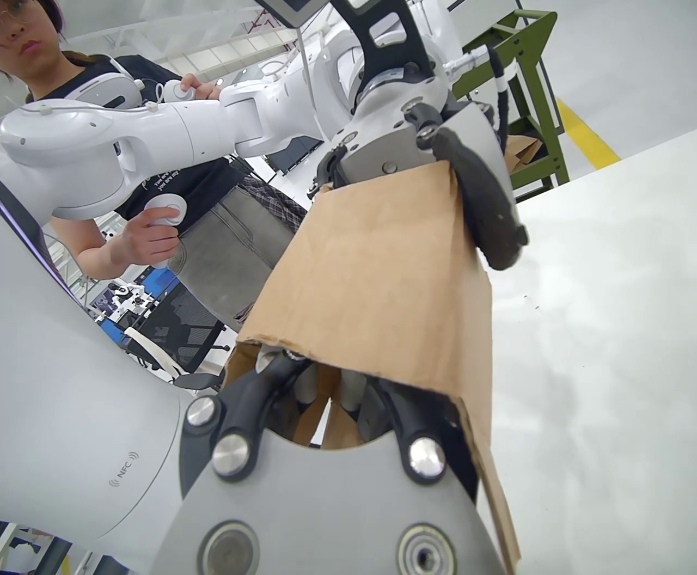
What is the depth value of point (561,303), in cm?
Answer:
29.1 cm
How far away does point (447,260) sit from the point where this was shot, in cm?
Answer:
7.2 cm
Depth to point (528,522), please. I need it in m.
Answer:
0.200 m
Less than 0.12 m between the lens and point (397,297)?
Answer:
yes
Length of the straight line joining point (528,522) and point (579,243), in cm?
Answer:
31.4 cm
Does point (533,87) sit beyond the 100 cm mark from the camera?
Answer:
no
